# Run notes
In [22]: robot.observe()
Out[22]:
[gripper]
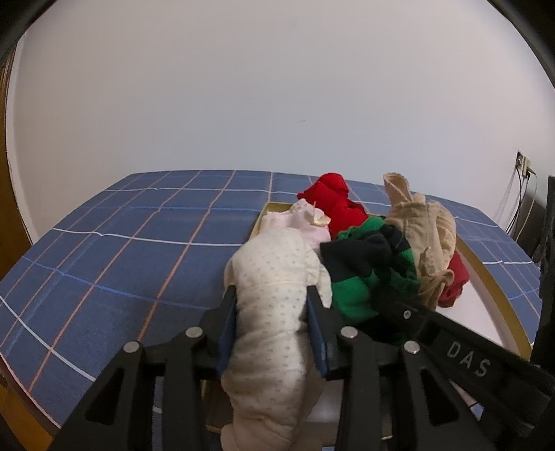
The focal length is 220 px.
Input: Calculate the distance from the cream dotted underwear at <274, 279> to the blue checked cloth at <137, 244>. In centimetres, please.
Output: 22.6 centimeters
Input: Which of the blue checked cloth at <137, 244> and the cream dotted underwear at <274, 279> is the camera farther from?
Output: The blue checked cloth
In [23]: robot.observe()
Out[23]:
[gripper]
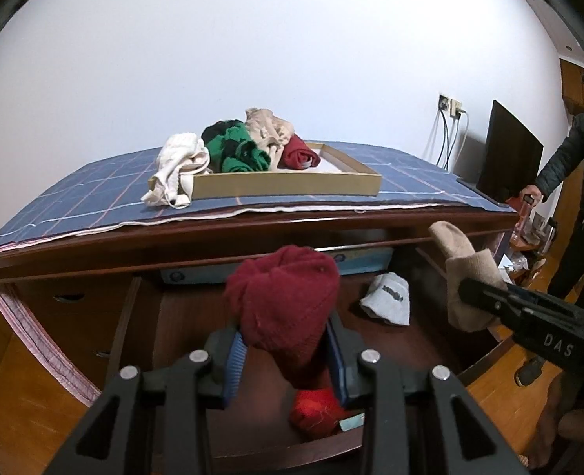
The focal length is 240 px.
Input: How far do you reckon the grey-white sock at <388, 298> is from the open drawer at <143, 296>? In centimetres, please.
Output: 33.9 centimeters
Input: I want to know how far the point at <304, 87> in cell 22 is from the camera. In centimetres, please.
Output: 44.2 centimeters
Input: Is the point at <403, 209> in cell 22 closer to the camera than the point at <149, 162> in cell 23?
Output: Yep
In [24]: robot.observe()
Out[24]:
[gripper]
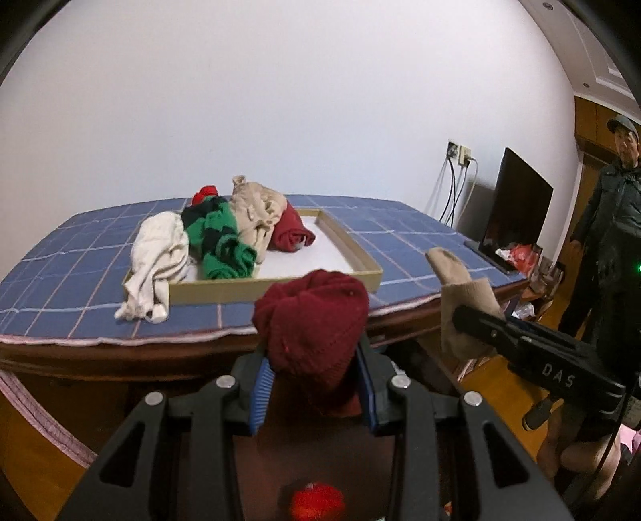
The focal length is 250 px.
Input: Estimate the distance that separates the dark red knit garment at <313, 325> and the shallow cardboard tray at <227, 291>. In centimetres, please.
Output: 18.1 centimeters
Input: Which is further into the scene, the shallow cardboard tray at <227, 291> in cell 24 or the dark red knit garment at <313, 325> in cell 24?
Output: The shallow cardboard tray
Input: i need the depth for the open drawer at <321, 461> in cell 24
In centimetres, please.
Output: 24.9 centimeters
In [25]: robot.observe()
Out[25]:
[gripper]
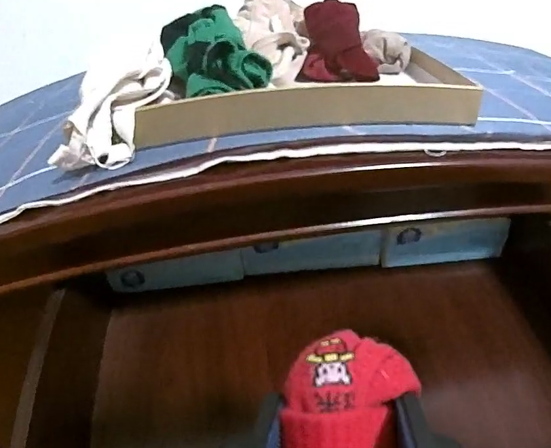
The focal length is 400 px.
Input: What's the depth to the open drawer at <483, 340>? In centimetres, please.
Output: 30.1 centimeters
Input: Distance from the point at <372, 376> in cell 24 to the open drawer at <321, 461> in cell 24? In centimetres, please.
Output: 26.7 centimeters
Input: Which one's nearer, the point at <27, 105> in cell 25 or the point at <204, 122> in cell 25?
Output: The point at <204, 122> in cell 25
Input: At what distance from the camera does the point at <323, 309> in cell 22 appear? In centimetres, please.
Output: 9.1 centimeters
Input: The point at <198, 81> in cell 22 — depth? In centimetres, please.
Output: 42.4 centimeters
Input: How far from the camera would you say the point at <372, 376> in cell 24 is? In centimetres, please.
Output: 7.9 centimeters
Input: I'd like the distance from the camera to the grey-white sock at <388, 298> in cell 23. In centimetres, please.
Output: 33.4 centimeters
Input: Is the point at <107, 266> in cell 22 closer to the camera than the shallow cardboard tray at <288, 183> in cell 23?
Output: Yep
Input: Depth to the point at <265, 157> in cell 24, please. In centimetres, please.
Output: 67.3 centimeters
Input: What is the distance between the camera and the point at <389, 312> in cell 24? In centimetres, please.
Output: 28.0 centimeters
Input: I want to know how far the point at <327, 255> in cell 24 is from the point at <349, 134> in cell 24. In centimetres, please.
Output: 55.5 centimeters
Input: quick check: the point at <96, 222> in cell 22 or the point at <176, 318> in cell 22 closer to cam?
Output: The point at <176, 318> in cell 22
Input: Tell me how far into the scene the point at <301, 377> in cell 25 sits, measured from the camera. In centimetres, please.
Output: 10.7 centimeters
